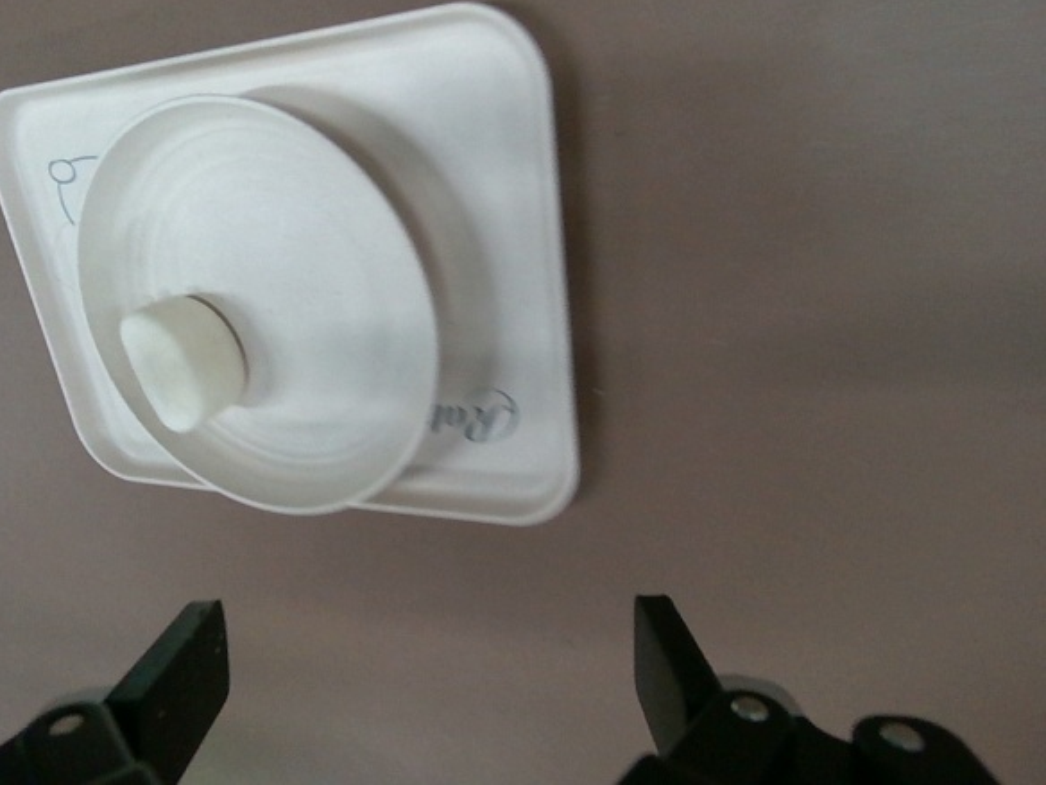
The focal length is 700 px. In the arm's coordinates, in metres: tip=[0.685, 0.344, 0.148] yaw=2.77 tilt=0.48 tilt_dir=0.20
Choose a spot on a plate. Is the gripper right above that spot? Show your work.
Plate: at (224, 203)
Spot straight below the gripper: (590, 380)
Gap right in the image ≈ -0.176 m
Gap up in the image ≈ 0.067 m
Image right, in the arm's axes = (cos(yaw), sin(yaw)) = (cos(2.77), sin(2.77)) = (-0.932, 0.363)
Image up, in the arm's axes = (-sin(yaw), cos(yaw)) = (-0.363, -0.932)
Move = gap right × image right + gap up × image up = -0.176 × (-0.932, 0.363) + 0.067 × (-0.363, -0.932) = (0.140, -0.126) m
Goal = tip + move = (0.685, 0.344) + (0.140, -0.126) = (0.825, 0.218) m
Distance to move = √(0.140² + (-0.126)²) = 0.188 m
Lined up (within 0.02 m)? 0.188 ≥ 0.02, so no
